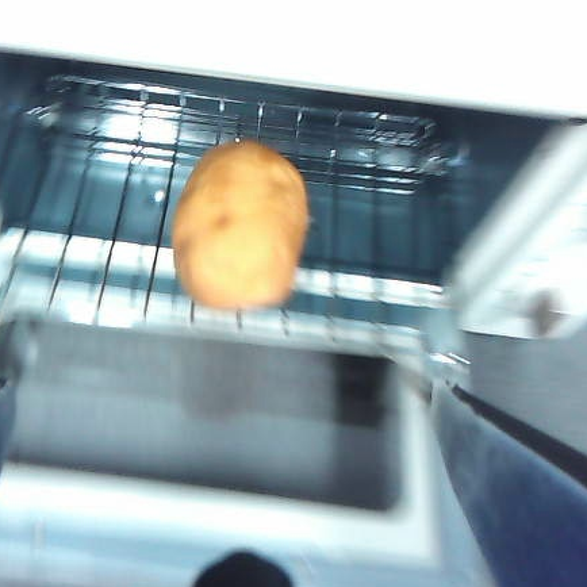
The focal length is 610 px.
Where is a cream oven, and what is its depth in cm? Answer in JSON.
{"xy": [198, 10], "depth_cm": 21.9}
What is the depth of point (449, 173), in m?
0.352
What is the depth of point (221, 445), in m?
0.345
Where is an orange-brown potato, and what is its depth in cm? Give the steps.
Location: (238, 223)
Edge pixels: (219, 309), (260, 144)
Apparent span = √((260 − 219)² + (309 − 144)²) = 170 px
True span ≈ 7.8 cm
Depth = focal length × true span / apparent span = 610 × 7.8 / 170 = 28.0 cm
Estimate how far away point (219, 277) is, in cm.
26.1
